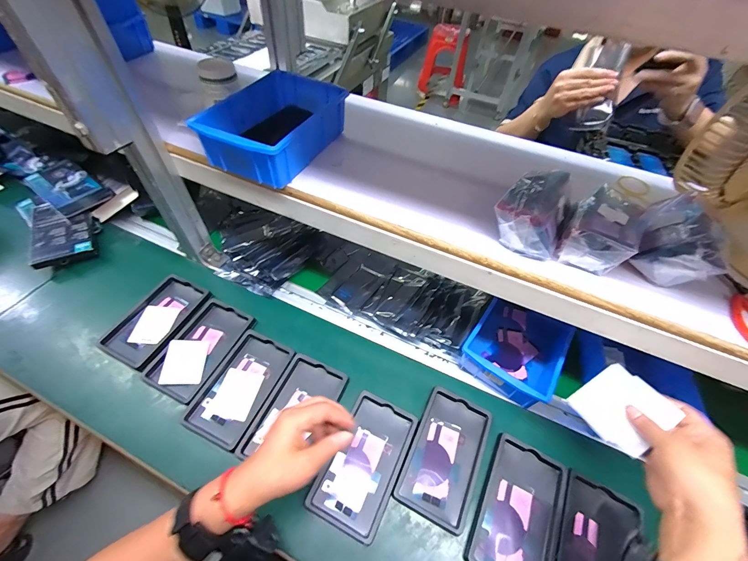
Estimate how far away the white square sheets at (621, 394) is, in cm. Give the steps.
Edge pixels: (583, 384), (648, 449)
Real size ≈ 10.5 cm
Size in the image = sqrt((648 - 583)^2 + (449 - 384)^2) = 92 px
Focal length ≈ 330 px
Distance from the camera = focal length * real size / size in the image = 330 * 10.5 / 92 = 37.7 cm
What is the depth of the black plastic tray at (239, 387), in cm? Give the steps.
Edge pixels: (270, 339), (206, 438)
Real size ≈ 17.9 cm
Size in the image = sqrt((270 - 206)^2 + (438 - 339)^2) = 118 px
Distance from the camera = focal length * real size / size in the image = 330 * 17.9 / 118 = 50.1 cm
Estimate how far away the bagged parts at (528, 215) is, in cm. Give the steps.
Edge pixels: (541, 171), (540, 260)
Real size ≈ 10.6 cm
Size in the image = sqrt((541 - 540)^2 + (260 - 171)^2) = 89 px
Distance from the camera = focal length * real size / size in the image = 330 * 10.6 / 89 = 39.3 cm
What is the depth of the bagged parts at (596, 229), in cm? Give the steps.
Edge pixels: (620, 193), (584, 270)
Real size ≈ 9.8 cm
Size in the image = sqrt((620 - 584)^2 + (270 - 193)^2) = 85 px
Distance from the camera = focal length * real size / size in the image = 330 * 9.8 / 85 = 38.0 cm
